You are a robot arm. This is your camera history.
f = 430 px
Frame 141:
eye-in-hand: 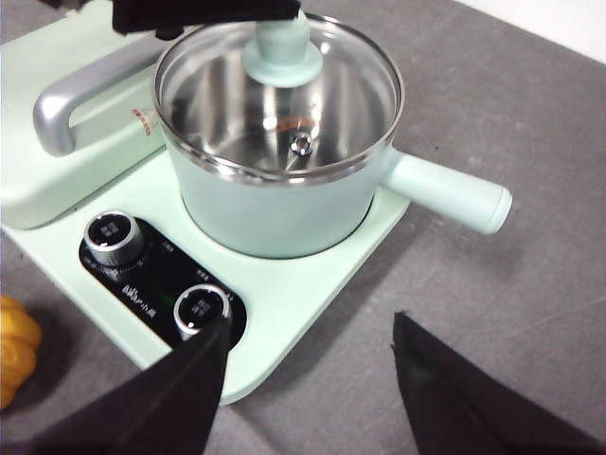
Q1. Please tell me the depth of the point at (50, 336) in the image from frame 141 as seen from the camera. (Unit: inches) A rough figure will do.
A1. 12 in.

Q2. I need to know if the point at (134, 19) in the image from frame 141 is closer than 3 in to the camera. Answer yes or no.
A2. No.

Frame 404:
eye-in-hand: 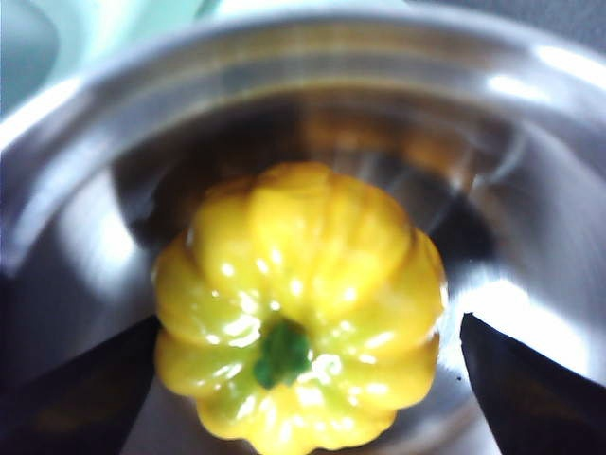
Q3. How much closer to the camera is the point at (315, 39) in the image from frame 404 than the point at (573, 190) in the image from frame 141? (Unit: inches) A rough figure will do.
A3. 12 in.

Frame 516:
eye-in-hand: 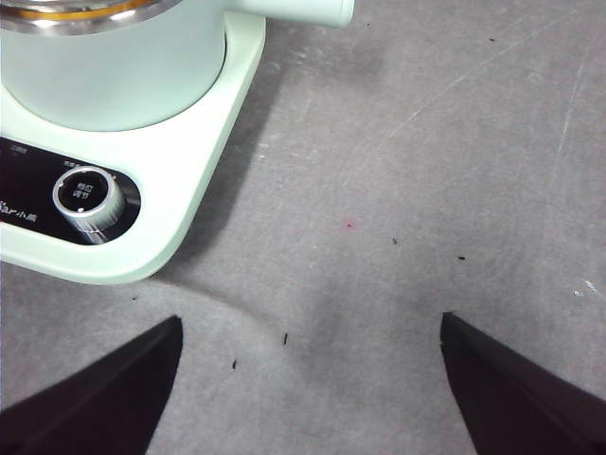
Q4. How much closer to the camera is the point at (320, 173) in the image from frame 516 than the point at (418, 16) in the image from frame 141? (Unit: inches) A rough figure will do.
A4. 10 in.

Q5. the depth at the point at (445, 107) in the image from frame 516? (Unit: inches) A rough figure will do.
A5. 15 in.

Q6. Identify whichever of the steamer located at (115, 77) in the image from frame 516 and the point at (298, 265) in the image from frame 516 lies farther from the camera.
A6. The point at (298, 265) in the image from frame 516.

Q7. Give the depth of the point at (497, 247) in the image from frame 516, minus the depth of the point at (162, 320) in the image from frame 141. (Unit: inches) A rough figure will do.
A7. 3 in.

